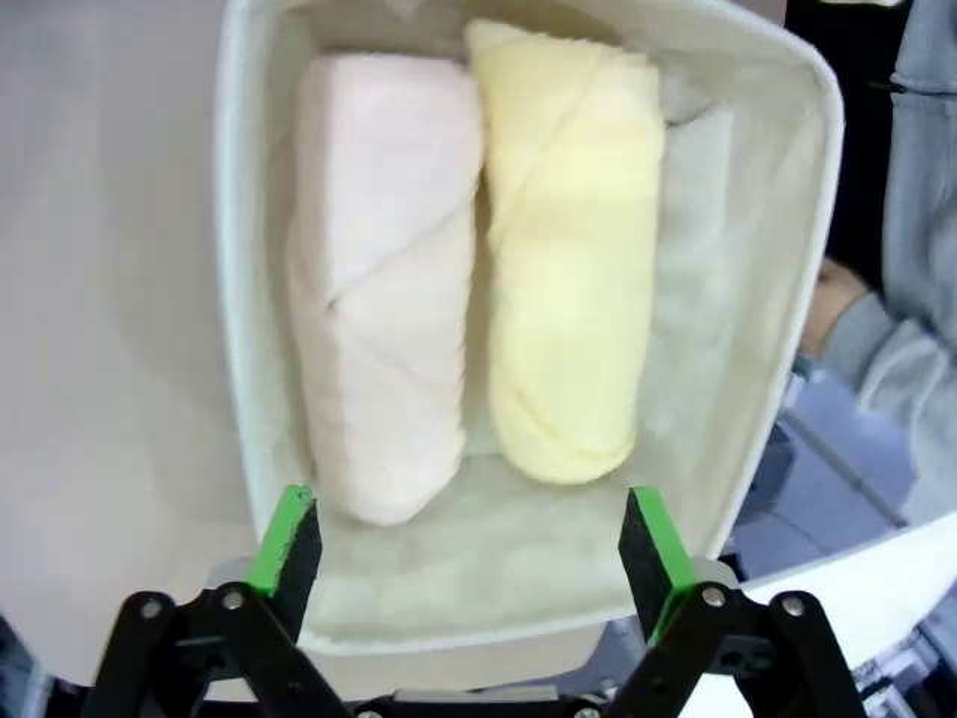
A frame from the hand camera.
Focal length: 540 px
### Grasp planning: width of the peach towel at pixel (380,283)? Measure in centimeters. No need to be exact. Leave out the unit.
7

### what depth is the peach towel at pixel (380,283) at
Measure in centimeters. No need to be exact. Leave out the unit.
20

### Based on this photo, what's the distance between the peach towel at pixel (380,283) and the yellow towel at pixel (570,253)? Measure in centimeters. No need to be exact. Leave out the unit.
8

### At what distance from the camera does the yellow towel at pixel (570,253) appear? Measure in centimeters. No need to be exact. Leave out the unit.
22

